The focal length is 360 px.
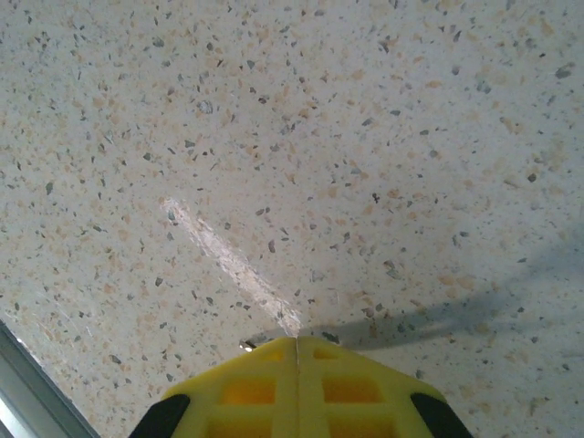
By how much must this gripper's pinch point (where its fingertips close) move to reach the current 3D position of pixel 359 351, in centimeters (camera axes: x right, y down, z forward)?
(1.9, 0.5, 1.6)

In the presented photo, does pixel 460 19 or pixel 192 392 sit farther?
pixel 460 19

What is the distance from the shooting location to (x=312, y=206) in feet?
0.36

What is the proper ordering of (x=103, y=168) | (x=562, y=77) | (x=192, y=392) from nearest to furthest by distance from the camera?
(x=192, y=392), (x=562, y=77), (x=103, y=168)

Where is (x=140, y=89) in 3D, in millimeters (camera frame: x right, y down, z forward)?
(-55, -48, 127)

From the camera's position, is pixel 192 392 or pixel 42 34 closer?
pixel 192 392

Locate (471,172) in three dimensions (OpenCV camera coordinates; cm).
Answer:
(4.9, -1.4, 9.7)

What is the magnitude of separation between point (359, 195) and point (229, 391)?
0.06 meters

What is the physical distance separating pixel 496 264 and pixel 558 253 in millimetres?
15

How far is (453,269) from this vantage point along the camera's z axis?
0.10m

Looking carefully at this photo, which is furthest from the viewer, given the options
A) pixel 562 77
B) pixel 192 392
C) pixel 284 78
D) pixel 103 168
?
pixel 103 168

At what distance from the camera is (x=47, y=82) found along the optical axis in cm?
14.0

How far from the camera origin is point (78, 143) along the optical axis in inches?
5.39

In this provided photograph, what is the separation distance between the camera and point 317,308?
0.368 ft

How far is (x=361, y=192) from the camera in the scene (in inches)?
4.19

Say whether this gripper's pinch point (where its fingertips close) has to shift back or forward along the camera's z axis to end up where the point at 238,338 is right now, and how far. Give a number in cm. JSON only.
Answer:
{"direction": "forward", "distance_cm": 2.8}

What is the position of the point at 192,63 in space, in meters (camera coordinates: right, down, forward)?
(-0.034, -0.054, 0.121)

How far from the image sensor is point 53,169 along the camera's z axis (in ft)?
0.46

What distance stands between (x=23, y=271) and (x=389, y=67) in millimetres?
163

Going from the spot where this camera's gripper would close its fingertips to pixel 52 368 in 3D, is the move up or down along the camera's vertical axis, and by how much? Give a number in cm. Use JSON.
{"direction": "down", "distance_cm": 2.6}

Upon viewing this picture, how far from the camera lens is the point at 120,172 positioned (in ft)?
0.43

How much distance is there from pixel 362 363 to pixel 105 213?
110 millimetres

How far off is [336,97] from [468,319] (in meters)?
0.07

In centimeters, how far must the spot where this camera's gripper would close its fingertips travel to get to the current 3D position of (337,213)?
4.2

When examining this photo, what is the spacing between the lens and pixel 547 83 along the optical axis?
0.09 meters

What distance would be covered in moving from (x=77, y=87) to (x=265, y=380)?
13.1 centimetres

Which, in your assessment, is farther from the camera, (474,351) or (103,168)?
(103,168)
